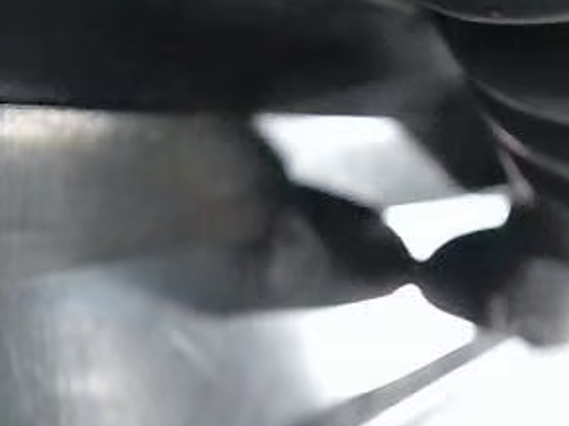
- I want the one farther from the camera, point (120, 383) or point (249, 204).
= point (249, 204)
- Find the depth of point (88, 385). (in inches) Number only.
= 3.9
- How far away does point (290, 294) sit from the point where this was shot in inches? Number only.
= 5.6
- How far into the scene is point (12, 229), counting from the camera in inches? Number only.
= 3.9
